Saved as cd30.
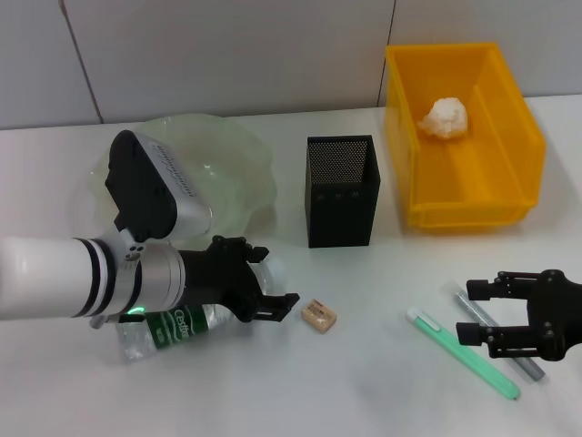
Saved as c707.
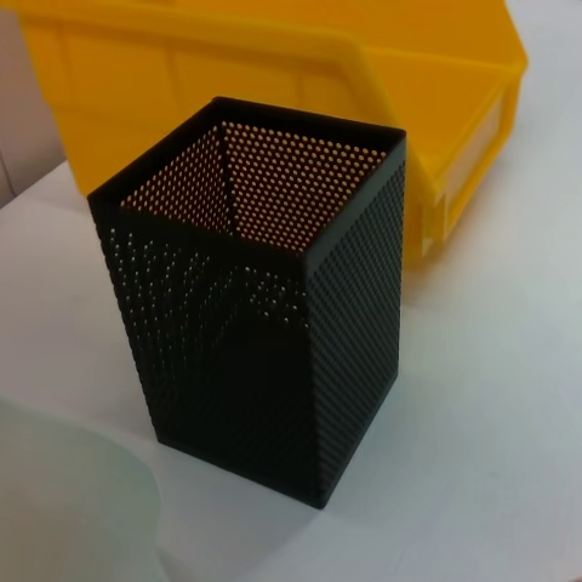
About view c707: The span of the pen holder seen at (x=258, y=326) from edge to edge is 0.100 m.
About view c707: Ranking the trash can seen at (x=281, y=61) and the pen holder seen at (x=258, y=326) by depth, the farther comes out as the trash can.
